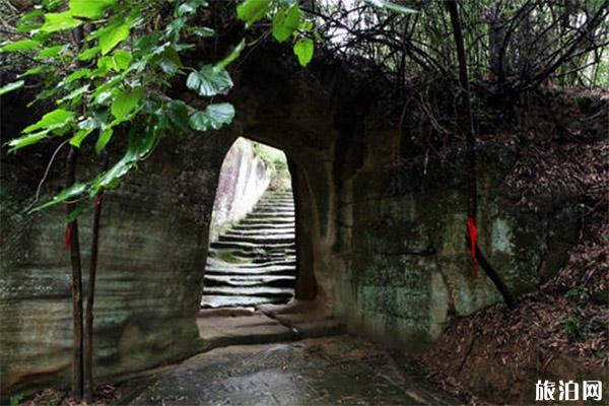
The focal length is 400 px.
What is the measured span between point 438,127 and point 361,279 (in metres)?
1.75

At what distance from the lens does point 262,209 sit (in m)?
10.2

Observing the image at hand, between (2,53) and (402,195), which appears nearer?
(2,53)

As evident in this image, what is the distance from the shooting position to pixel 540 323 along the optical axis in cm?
273

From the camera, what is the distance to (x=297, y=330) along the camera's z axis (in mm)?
4188

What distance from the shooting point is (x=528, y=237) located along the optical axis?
3.22 meters

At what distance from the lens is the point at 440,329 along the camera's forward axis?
11.2 feet

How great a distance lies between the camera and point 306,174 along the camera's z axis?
4801 millimetres

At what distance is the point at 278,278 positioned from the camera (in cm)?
618

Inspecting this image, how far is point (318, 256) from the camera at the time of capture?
4.89 meters

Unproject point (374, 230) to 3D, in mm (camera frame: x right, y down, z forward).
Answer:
(705, 283, 4039)

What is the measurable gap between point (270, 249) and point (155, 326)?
444 cm

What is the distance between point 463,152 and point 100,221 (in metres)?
2.95

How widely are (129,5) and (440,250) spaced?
300 centimetres

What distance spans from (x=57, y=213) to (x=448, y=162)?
3.06 metres

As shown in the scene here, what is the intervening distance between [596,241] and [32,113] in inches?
166

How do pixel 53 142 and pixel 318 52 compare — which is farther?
pixel 318 52

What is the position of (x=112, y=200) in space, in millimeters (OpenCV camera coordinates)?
(-1439, -19, 2980)

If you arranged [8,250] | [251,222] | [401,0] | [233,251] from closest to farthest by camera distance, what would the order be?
[8,250] → [401,0] → [233,251] → [251,222]

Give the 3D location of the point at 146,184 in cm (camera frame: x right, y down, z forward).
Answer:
(-125, -15, 316)

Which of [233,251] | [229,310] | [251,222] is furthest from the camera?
[251,222]

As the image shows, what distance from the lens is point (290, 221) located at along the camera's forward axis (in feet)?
29.7

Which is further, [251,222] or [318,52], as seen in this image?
[251,222]
